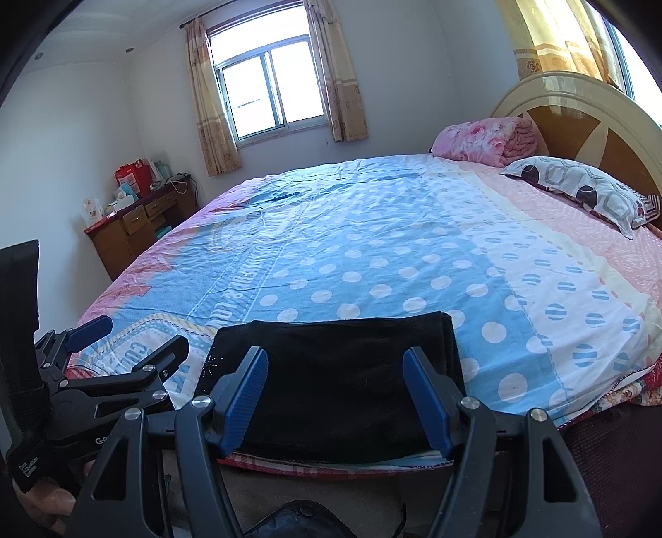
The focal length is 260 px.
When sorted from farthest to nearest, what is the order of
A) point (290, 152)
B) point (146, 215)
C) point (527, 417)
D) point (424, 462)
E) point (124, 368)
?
point (290, 152) → point (146, 215) → point (124, 368) → point (424, 462) → point (527, 417)

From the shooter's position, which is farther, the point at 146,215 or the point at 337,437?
the point at 146,215

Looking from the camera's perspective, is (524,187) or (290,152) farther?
(290,152)

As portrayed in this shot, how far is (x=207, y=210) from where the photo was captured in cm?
103.9

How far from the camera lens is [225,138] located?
2.01 metres

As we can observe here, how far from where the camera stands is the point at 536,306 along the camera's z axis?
0.23 metres

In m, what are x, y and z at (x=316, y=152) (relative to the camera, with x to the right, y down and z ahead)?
(-0.147, -1.245, 2.149)

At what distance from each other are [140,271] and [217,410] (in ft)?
2.47

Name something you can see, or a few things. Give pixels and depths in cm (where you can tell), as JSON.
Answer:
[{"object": "headboard", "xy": [588, 112]}, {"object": "pink blanket", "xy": [484, 141], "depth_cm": 89.7}, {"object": "dresser", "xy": [136, 224], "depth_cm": 154.5}, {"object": "spotted pillow", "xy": [588, 190]}, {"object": "window", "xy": [269, 87]}]

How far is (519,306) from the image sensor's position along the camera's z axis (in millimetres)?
244

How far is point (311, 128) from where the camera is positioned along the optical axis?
2.02 meters

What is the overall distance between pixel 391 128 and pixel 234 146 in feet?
4.93

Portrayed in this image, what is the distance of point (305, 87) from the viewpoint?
1855 mm

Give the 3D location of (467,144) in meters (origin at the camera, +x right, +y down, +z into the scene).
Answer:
(0.670, -0.701, 0.988)

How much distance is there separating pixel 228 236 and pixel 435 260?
576mm

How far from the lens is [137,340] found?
0.35 metres

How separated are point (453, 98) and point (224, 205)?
2237mm

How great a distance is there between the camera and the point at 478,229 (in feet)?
1.48
